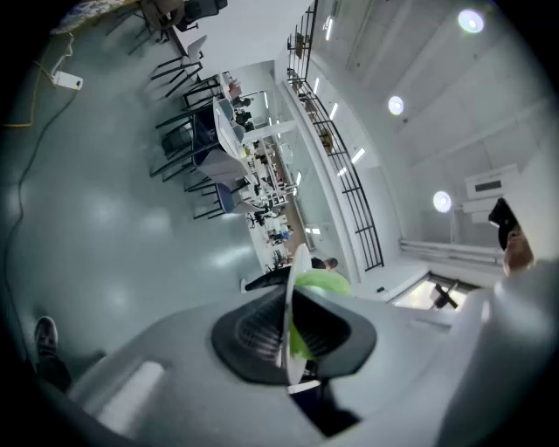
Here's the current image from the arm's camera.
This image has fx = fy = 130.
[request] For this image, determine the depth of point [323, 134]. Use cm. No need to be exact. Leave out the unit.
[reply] 413
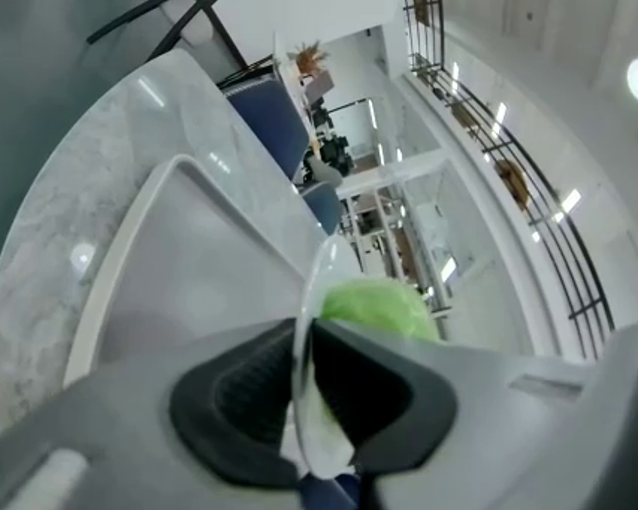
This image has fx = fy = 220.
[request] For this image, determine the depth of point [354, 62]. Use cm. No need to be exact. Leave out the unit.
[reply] 410
